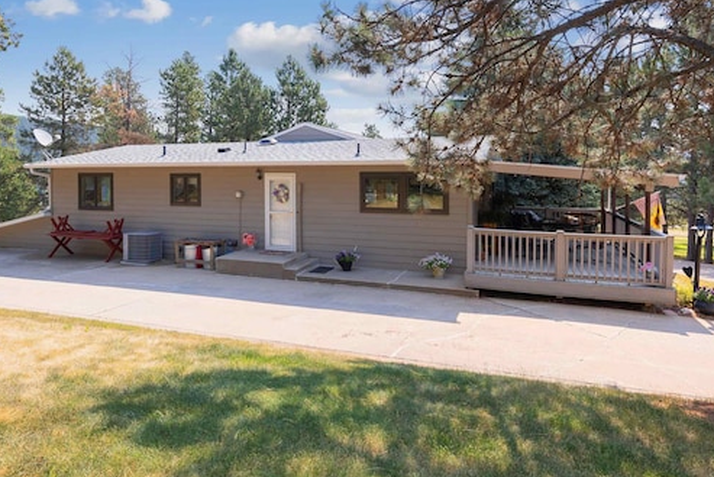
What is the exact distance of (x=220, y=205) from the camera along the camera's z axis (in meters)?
10.4

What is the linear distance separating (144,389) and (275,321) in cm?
274

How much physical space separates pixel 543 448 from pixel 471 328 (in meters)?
3.21

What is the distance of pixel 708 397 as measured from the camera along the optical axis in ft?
13.2

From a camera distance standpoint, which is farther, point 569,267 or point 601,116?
point 569,267

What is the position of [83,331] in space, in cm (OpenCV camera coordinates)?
(-294, 99, 503)

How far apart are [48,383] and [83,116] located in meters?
26.8

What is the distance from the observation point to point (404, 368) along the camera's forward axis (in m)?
4.29

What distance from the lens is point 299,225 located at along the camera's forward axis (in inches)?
386

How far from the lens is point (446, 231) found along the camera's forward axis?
884 cm

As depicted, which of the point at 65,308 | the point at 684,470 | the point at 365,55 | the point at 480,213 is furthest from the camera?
the point at 480,213

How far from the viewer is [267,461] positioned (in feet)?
8.23

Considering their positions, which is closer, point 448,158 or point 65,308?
point 448,158

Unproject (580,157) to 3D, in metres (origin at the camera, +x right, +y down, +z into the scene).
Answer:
(2.47, -0.91, 5.28)

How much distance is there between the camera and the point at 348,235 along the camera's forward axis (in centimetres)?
948

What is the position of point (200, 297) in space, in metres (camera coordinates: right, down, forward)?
(-2.41, 0.90, 7.23)

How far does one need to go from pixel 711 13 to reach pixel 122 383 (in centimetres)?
558

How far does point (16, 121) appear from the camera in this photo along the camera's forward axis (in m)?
23.1

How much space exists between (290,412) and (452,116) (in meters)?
3.13

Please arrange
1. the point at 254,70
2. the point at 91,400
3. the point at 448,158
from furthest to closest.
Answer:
the point at 254,70 > the point at 448,158 > the point at 91,400

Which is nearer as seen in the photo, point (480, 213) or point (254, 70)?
point (480, 213)

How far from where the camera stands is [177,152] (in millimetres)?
11636

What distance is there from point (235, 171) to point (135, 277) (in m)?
3.01
